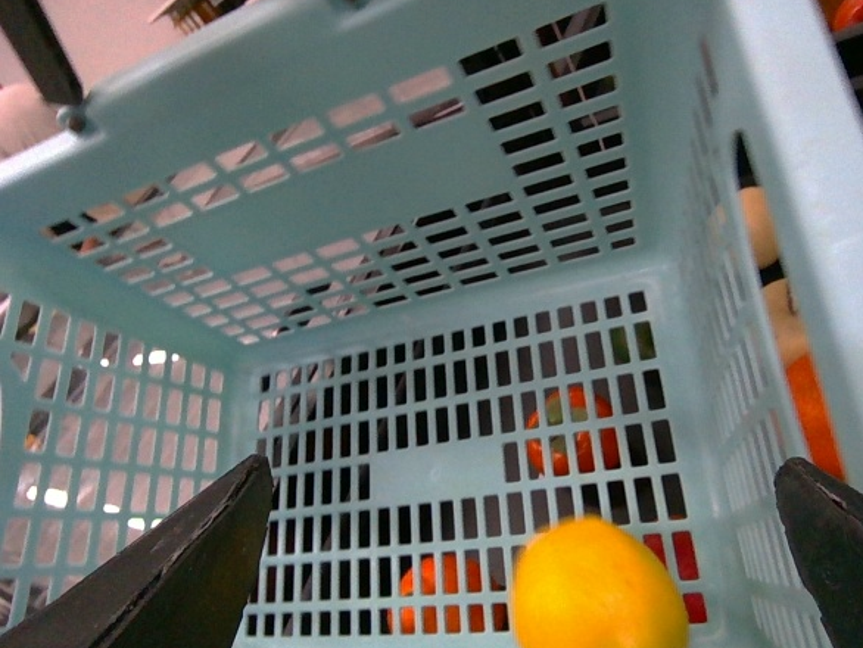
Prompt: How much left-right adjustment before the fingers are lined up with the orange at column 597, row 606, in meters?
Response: 0.042m right

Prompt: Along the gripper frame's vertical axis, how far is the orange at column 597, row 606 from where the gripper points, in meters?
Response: 0.135m down

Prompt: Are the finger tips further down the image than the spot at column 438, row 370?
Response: yes

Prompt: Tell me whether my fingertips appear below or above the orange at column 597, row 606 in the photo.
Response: above

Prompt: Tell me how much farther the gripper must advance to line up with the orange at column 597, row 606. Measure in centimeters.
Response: 7.3cm

